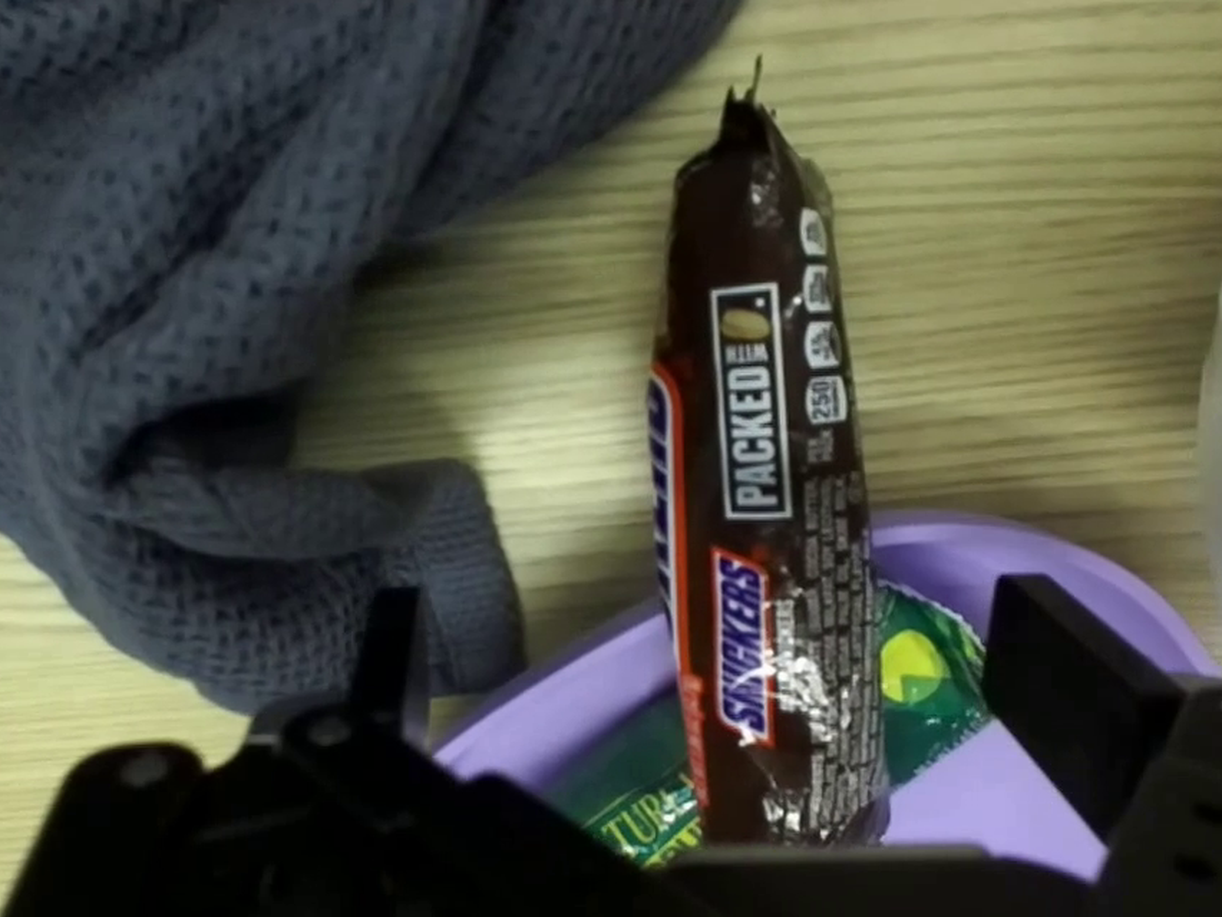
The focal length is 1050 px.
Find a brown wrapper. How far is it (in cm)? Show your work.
Position in the image: (752, 399)
Edge pixels: (655, 477), (861, 462)
Apparent size = √((861 - 655)² + (477 - 462)²) = 207 px
Physical size ≈ 3.6 cm
Depth = focal length × physical size / apparent size = 1050 × 3.6 / 207 = 18.3 cm
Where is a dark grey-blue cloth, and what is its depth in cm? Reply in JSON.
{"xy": [89, 188], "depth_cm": 15.2}
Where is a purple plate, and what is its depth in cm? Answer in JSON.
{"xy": [981, 798], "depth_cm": 24.6}
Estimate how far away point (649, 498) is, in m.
0.23
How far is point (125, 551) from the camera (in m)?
0.17
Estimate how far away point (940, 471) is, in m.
0.22
